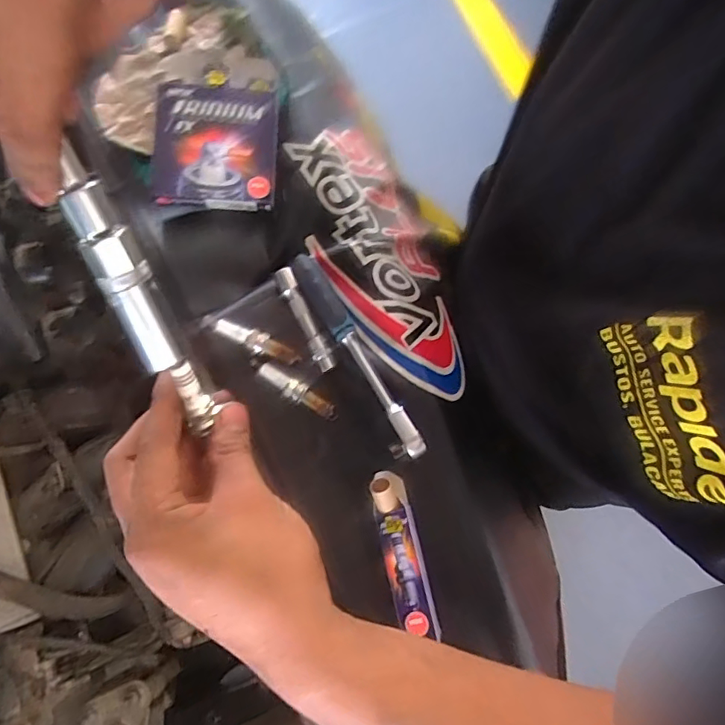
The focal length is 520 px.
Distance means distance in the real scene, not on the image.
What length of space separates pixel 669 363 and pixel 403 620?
249 millimetres

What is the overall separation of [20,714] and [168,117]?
514 mm

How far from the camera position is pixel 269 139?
0.45 m

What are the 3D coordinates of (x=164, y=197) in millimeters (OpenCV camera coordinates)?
(-165, -138, 431)

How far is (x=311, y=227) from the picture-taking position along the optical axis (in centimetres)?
45.1

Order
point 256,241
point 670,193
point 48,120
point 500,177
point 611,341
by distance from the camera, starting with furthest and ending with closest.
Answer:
point 256,241 > point 500,177 > point 611,341 > point 670,193 > point 48,120

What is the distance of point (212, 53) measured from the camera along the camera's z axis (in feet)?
1.47

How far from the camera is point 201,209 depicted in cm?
43.9

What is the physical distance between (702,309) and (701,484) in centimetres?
7.6

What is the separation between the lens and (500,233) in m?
0.35

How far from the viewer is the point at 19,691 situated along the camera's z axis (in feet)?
1.43

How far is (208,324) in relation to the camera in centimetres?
40.1

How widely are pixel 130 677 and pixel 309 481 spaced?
27.7 centimetres

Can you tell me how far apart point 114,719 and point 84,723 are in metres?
0.02

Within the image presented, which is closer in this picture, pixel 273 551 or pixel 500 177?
pixel 273 551

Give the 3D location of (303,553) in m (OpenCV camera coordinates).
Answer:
(-0.027, 0.089, 0.240)

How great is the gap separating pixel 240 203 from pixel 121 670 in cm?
43.8

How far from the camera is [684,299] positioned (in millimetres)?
219

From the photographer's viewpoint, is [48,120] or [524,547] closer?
[48,120]

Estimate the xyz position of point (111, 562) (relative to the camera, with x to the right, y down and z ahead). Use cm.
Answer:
(-22.8, 18.1, 46.9)

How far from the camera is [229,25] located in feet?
1.55

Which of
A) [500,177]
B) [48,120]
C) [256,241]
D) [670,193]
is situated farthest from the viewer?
[256,241]

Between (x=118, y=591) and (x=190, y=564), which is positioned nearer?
(x=190, y=564)
